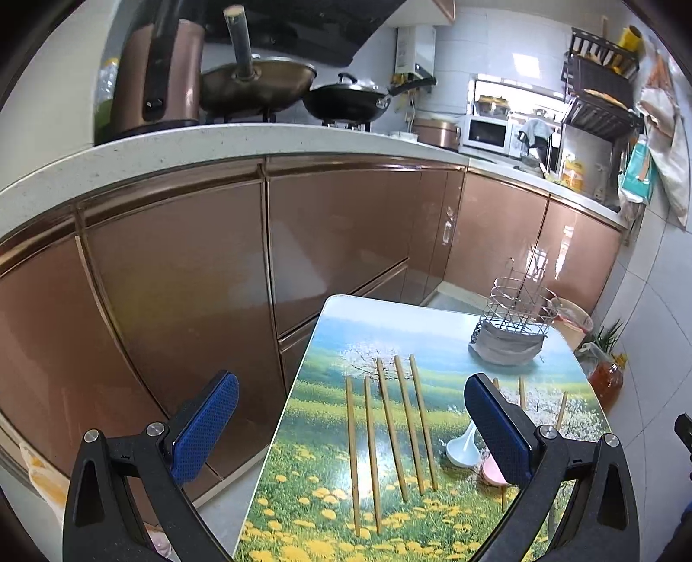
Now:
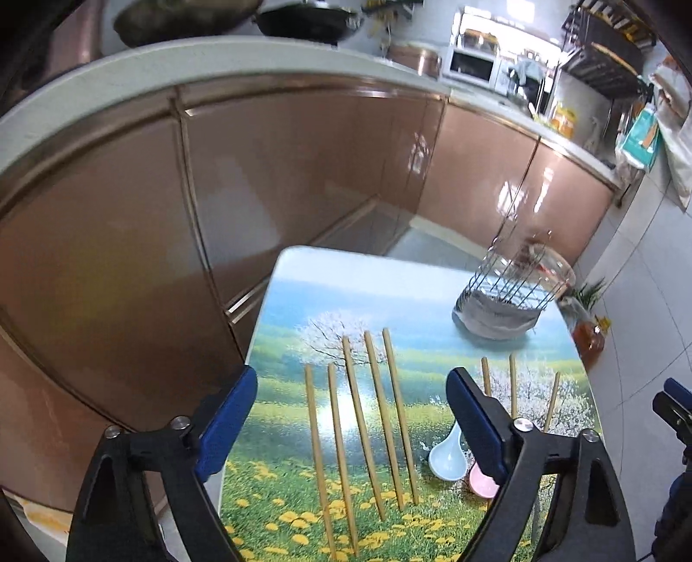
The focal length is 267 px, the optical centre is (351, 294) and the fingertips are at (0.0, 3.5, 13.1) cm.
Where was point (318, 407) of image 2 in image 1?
[355, 407]
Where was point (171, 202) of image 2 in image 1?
[253, 245]
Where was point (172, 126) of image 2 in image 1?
[260, 185]
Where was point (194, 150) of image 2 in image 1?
[270, 208]
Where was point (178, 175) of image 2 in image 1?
[261, 224]
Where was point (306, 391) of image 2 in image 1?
[346, 395]
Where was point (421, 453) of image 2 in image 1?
[440, 448]
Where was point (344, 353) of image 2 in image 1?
[377, 370]
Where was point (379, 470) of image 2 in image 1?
[403, 459]
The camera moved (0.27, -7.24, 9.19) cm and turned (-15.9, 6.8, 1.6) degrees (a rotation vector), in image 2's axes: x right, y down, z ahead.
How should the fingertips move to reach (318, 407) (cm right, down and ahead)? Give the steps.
Match in image 1: (355, 407)
Lens distortion: small
With the camera's turn undone = (355, 407) rotated by (15.9, -6.8, -1.6) degrees = (326, 327)
Disparity in y = 327 − 407 = -80 px
Pixels from centre = 327 − 294 = 33 px
Depth = (focal length × move down − pixels from centre × move ahead) ÷ disparity = (267 × (-7.24) − 33 × 9.19) ÷ (-80) = (-1933.08 − 303.27) ÷ (-80) = -2236.35 ÷ (-80) = 28.0 cm
Right of the camera ≈ -3.6 cm
Down from the camera ≈ 12.6 cm
Offset = (right, down, depth) − fingertips = (-3.6, 12.6, 28.0) − (0.0, 3.5, 13.1) = (-3.6, 9.1, 14.9) cm
Would closing now pinch that exact spot? no
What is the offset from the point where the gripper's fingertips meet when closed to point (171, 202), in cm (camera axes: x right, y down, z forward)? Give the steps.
Match in image 1: (253, 245)
Lens distortion: too large to triangulate
Estimated depth ≈ 22.6 cm
Right of the camera ≈ -19.2 cm
Down from the camera ≈ -9.9 cm
Offset = (right, down, depth) − fingertips = (-19.2, -9.9, 22.6) − (0.0, 3.5, 13.1) = (-19.2, -13.4, 9.5) cm
Would closing now pinch that exact spot? no
